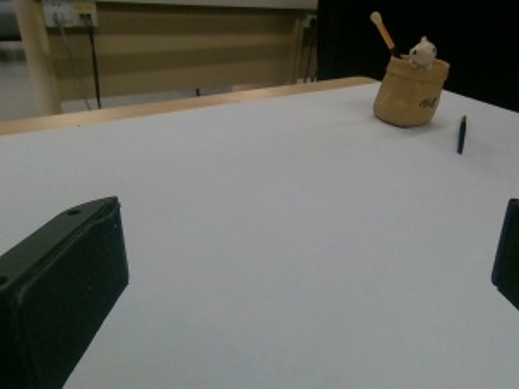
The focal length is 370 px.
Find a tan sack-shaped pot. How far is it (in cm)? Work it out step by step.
Location: (410, 89)
Edges: (399, 124), (418, 67)
Apparent size = sqrt((418 - 399)^2 + (124 - 67)^2) = 60 px
Physical size: about 7.0 cm
Distance from the camera = focal length * physical size / apparent size = 370 * 7.0 / 60 = 43.2 cm
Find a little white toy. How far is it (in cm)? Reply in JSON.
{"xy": [423, 53], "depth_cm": 42.5}
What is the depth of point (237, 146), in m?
0.379
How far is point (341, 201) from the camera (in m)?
0.306
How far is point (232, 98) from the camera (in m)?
0.586
